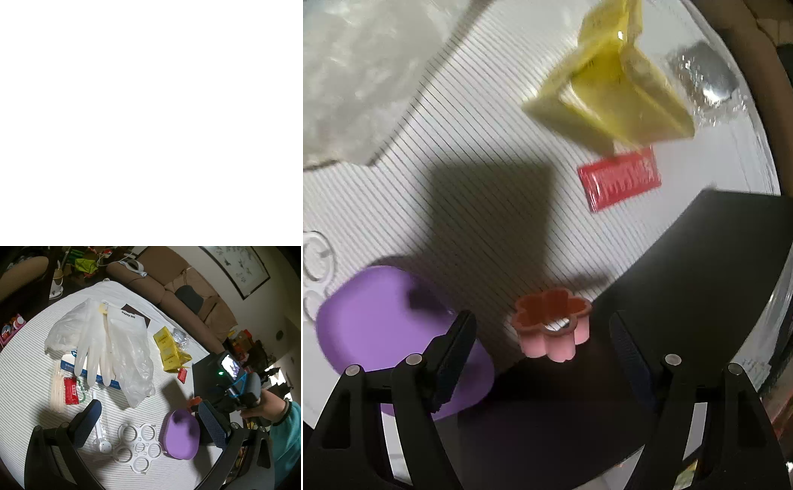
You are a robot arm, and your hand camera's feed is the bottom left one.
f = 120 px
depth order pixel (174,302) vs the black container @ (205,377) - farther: Pixel (174,302).
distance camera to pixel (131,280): 29.9 inches.
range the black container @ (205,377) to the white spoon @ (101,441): 14.7 inches.
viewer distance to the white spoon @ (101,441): 5.5 inches.
